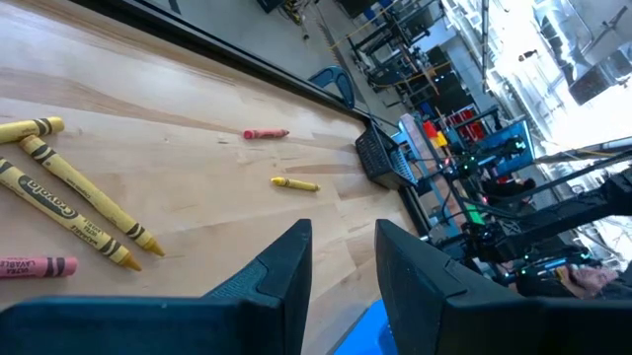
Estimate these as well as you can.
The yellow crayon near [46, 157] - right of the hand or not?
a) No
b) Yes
a)
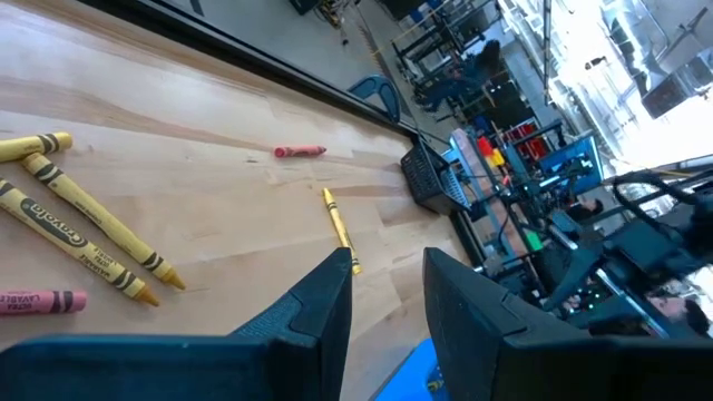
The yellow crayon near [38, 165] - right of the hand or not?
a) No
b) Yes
a)
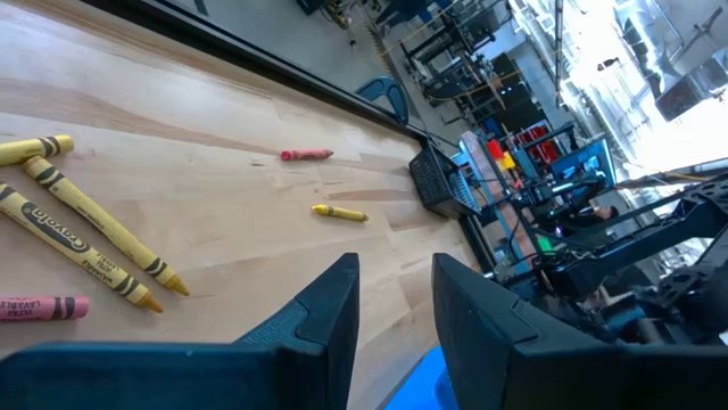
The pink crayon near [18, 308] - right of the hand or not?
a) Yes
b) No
b)
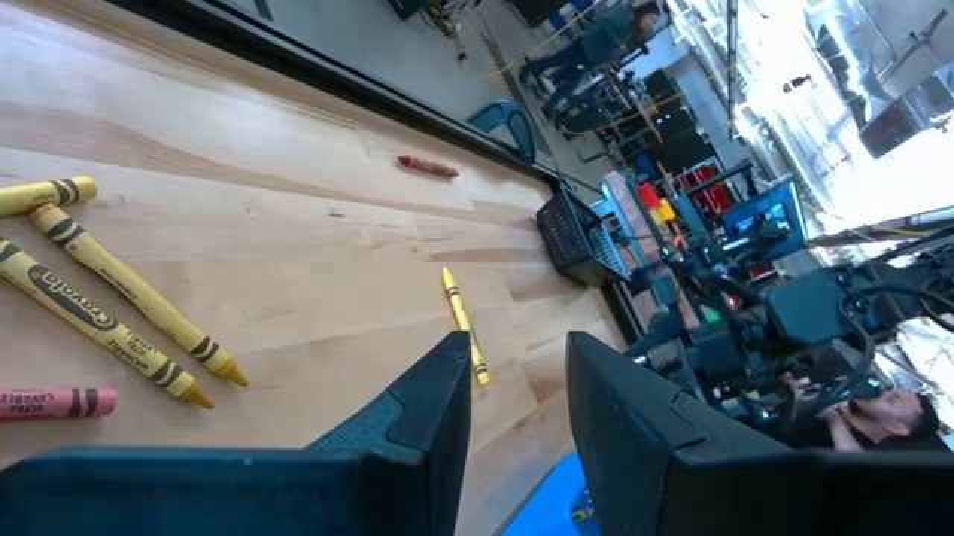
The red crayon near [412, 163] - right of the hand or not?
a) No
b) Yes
a)
